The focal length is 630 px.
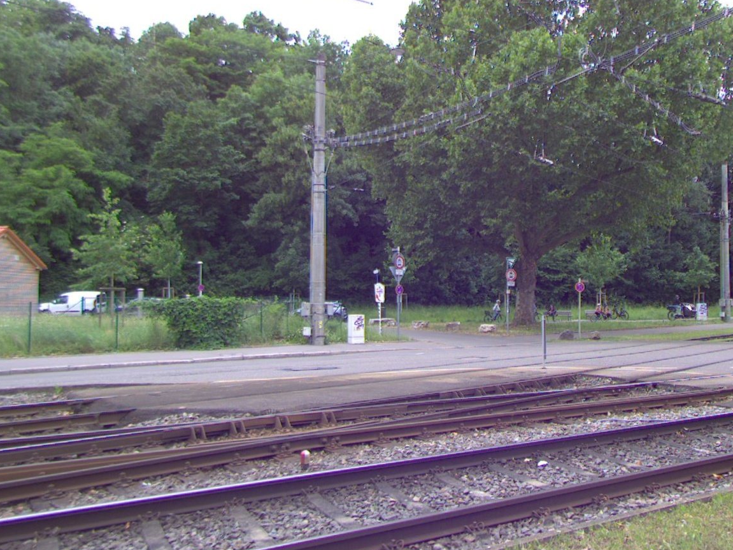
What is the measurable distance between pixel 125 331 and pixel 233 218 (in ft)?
109

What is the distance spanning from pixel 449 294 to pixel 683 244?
22358 mm

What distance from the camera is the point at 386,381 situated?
1149 cm

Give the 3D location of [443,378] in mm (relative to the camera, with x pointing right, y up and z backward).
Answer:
(1491, -1924, -11953)

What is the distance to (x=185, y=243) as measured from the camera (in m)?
52.7

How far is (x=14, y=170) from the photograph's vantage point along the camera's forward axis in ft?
188

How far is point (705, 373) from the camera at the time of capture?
1246 centimetres

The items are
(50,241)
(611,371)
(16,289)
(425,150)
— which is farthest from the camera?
(50,241)

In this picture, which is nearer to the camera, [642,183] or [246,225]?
[642,183]

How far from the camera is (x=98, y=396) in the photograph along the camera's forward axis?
34.2ft

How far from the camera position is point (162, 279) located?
51441 millimetres

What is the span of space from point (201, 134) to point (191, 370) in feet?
132

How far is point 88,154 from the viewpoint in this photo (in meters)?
52.8

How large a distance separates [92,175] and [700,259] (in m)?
50.6

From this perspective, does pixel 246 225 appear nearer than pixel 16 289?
No

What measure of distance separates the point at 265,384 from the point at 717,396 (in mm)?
8084

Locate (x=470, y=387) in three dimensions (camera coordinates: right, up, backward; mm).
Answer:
(1921, -1976, -11307)

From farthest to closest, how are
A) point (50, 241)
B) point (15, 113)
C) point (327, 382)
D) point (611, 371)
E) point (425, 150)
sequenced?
1. point (15, 113)
2. point (50, 241)
3. point (425, 150)
4. point (611, 371)
5. point (327, 382)

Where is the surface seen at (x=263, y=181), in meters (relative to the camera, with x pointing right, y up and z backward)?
(-8.52, 7.60, -54.24)

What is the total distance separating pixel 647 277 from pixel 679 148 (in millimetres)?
31232

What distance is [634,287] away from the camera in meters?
57.6

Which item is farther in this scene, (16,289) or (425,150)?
(16,289)

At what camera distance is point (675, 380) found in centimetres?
1164
